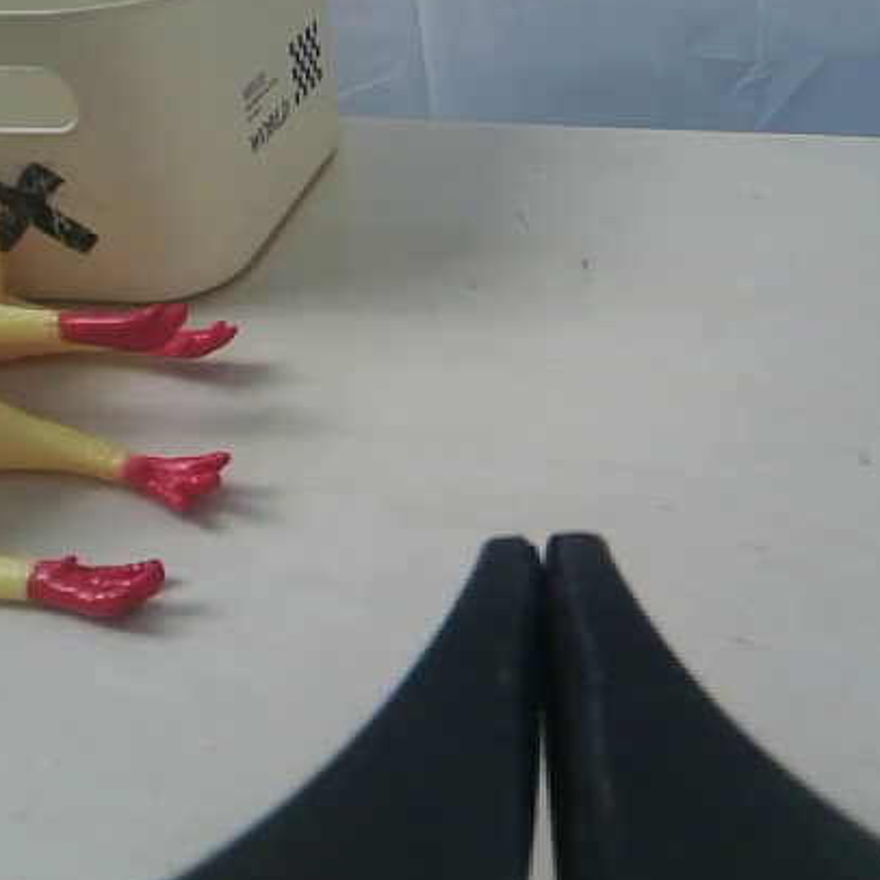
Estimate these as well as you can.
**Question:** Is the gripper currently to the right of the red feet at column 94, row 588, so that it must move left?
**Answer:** Yes.

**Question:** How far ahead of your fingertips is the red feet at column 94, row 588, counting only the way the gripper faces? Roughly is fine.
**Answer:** Roughly 19 centimetres.

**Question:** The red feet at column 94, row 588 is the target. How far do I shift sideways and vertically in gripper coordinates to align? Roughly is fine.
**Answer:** 14 centimetres left / 12 centimetres down.

